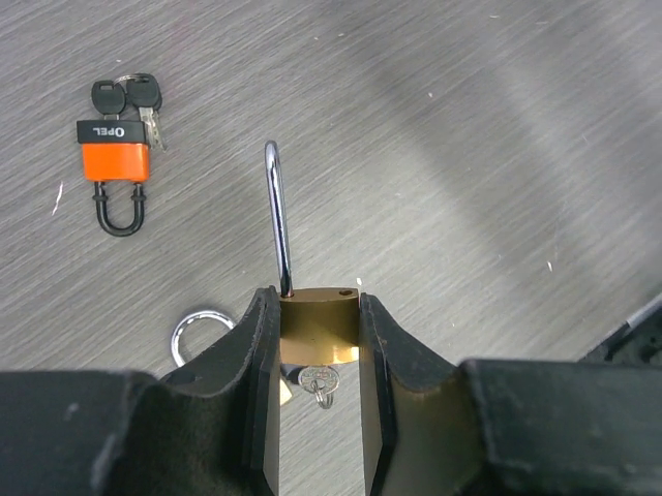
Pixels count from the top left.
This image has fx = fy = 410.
point (320, 205) depth (from camera) (cm) = 33.8
lens-to-point (58, 260) distance (cm) = 30.2
point (242, 75) depth from viewpoint (cm) = 32.2
point (217, 148) vs point (534, 59) closest = point (217, 148)
point (548, 297) z-depth (cm) = 38.3
point (471, 180) observed depth (cm) = 36.3
